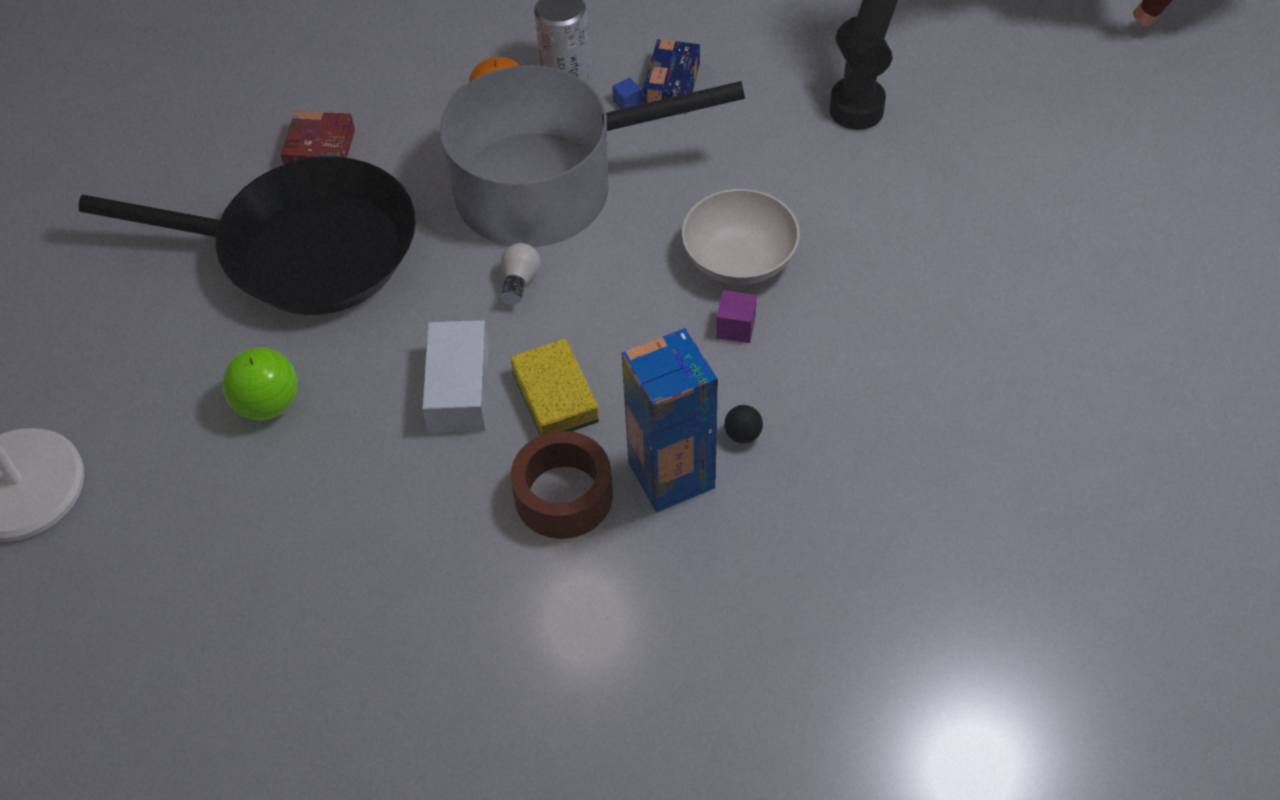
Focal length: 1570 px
Along the viewing direction, how far away is the bowl at (x=740, y=236)? Use m. Return JSON.

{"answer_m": 1.91}

Between the box at (x=670, y=418) and the bowl at (x=740, y=236), how far is it? Use m. Return JSON.

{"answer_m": 0.42}

Compute the depth of the sponge at (x=554, y=388) in camera coordinates. Use m. Return JSON.

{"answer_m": 1.75}

farther from camera: the box at (x=670, y=418) than the cube at (x=736, y=316)? Return JSON.

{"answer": false}

